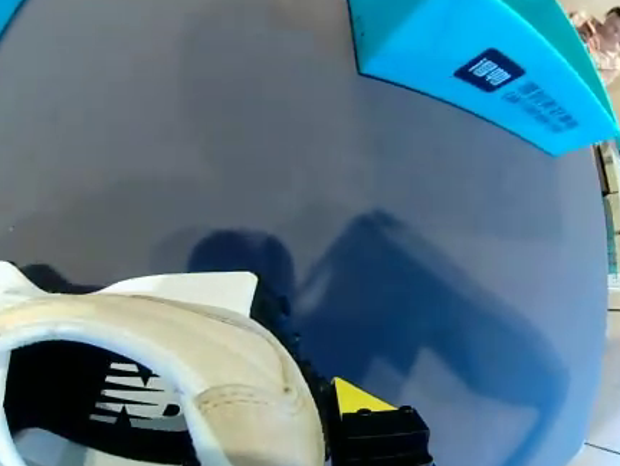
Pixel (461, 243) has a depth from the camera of 26.1 cm.
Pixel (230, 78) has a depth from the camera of 21.2 cm.
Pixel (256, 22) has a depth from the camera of 22.7 cm.
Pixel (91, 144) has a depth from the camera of 17.3 cm.
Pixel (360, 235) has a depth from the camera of 22.7 cm.
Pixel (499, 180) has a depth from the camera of 29.7 cm.
